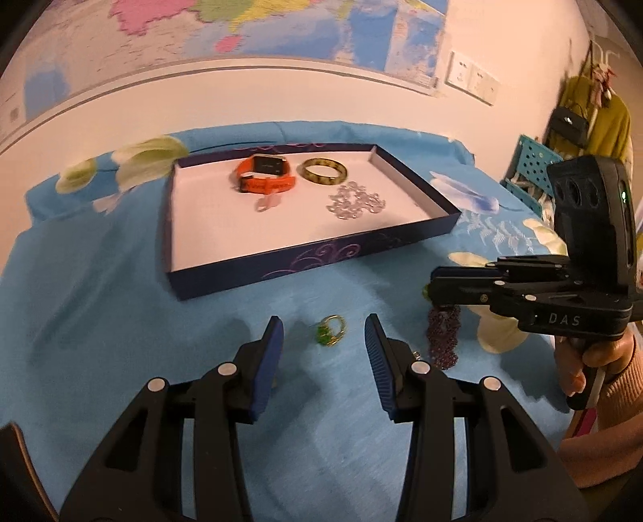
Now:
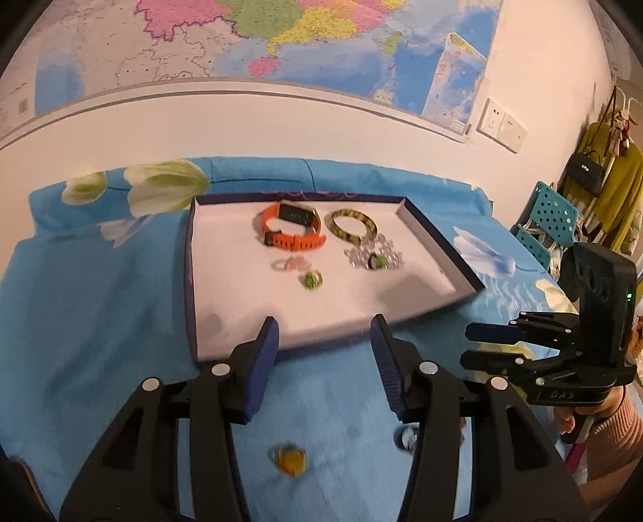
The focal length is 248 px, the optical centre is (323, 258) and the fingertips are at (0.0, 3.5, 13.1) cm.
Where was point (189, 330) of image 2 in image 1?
[167, 262]
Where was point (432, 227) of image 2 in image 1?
[405, 168]
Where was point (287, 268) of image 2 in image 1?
[262, 208]
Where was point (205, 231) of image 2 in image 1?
[186, 187]
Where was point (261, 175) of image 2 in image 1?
[236, 140]
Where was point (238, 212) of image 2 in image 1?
[216, 169]
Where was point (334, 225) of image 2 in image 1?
[305, 171]
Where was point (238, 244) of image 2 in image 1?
[216, 194]
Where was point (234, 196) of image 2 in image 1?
[211, 155]
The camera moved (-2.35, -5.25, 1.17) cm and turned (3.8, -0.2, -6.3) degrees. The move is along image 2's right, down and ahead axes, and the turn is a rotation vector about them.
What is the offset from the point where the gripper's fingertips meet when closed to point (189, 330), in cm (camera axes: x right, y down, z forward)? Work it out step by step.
Same point in image 1: (167, 262)
Lens distortion: too large to triangulate
Depth ~ 13.8 cm
Right of the camera ~ -8.6 cm
Down from the camera ~ 4.6 cm
From the fingertips = (right, down, depth) - fingertips = (-8.6, 4.6, 13.8) - (0.0, 3.5, 13.1) = (-8.6, 1.1, 0.7) cm
Between the fingers? no
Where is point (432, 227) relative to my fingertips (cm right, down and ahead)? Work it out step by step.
Same point in image 1: (405, 168)
Lens distortion: too large to triangulate
Depth ~ 31.8 cm
Right of the camera ~ 15.0 cm
Down from the camera ~ -4.3 cm
From the fingertips = (right, down, depth) - fingertips = (15.0, -4.3, 31.8) - (0.0, 3.5, 13.1) = (15.0, -7.8, 18.7) cm
Between the fingers? no
